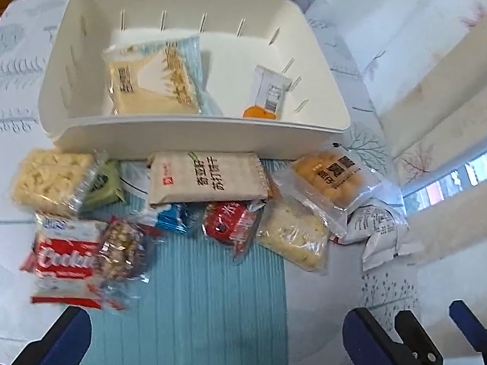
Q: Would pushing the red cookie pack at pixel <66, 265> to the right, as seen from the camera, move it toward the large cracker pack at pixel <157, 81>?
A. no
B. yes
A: B. yes
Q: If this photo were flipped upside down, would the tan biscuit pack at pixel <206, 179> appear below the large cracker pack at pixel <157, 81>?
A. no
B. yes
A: A. no
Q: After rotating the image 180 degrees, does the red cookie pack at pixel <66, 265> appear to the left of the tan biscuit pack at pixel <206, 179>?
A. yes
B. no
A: B. no
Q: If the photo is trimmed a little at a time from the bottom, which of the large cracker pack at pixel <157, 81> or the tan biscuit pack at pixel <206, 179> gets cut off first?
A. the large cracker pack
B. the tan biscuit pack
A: B. the tan biscuit pack
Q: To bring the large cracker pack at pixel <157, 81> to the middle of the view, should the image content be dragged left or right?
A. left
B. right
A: B. right
